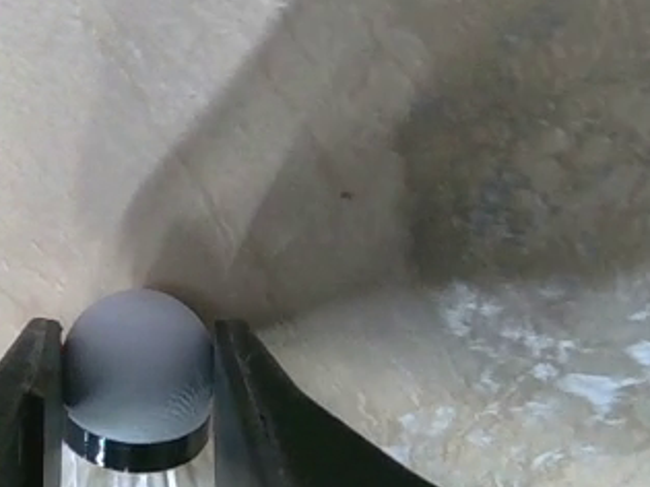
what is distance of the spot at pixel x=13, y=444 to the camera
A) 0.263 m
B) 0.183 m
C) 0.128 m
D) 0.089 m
D
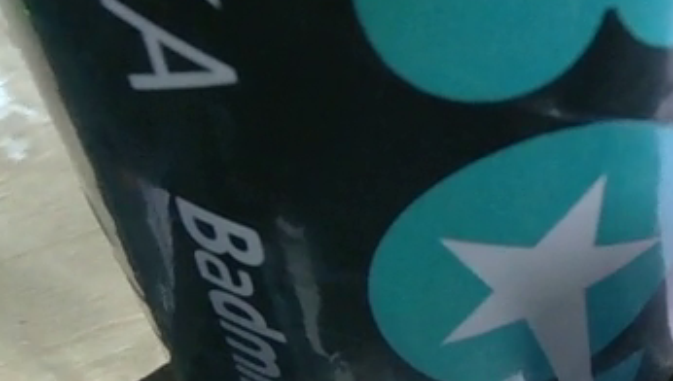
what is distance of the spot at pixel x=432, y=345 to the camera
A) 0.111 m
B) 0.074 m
B
